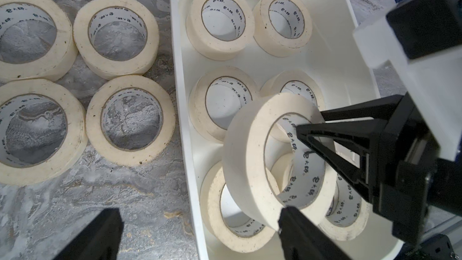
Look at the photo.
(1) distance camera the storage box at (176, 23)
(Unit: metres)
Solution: around 0.264 meters
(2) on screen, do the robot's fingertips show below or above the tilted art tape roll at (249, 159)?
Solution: below
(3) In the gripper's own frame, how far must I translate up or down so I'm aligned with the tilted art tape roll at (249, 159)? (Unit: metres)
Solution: 0.047 meters down
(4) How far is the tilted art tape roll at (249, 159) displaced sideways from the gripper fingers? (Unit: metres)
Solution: 0.046 meters to the right
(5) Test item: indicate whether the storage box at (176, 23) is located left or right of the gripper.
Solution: left
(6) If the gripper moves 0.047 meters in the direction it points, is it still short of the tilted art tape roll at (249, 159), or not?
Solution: yes
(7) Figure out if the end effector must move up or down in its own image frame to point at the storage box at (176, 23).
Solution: up
